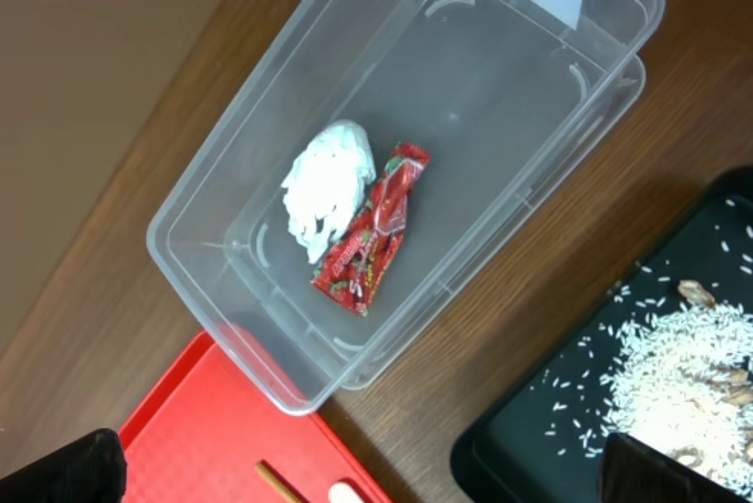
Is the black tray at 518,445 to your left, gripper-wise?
no

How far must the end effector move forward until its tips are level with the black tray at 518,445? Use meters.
0.202

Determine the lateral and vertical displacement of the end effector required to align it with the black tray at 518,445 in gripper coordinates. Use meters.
0.113 right, 0.190 down

